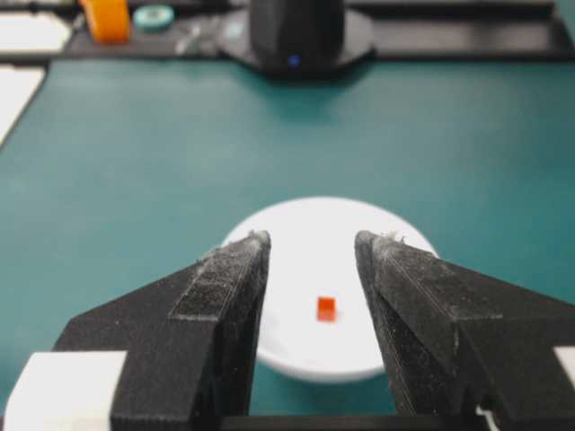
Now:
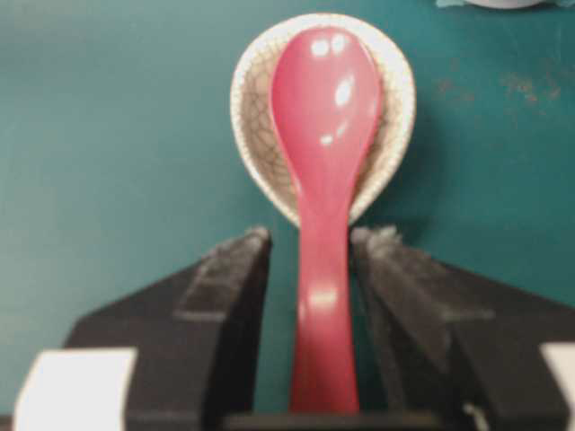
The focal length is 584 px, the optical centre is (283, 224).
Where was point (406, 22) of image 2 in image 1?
[257, 380]
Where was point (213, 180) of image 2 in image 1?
out of view
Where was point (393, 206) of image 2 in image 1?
out of view
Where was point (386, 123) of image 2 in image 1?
out of view
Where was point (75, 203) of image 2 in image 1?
out of view
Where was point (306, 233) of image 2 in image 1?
out of view
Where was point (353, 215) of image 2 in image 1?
out of view
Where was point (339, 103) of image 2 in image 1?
out of view
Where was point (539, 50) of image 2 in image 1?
[336, 408]
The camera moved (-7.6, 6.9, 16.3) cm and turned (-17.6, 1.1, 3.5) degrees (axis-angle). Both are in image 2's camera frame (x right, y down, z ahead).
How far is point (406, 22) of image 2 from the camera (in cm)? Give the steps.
Match in image 1: (257, 380)
Lens distortion: small
Without the rotation = (257, 380) rotated by (17.6, -1.1, -3.5) degrees = (251, 199)
Parallax in y = 199 − 22 = 177 px
Pixels from centre = 199 − 224 = -25 px
Depth = (focal length × move down − pixels from centre × move ahead) ÷ parallax = (584 × 6.9 − (-25) × 16.3) ÷ 177 = (4029.6 − (-407.5)) ÷ 177 = 4437.1 ÷ 177 = 25.1 cm
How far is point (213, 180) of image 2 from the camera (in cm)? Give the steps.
Match in image 1: out of view, so can't triangulate
Depth ≈ 21.4 cm
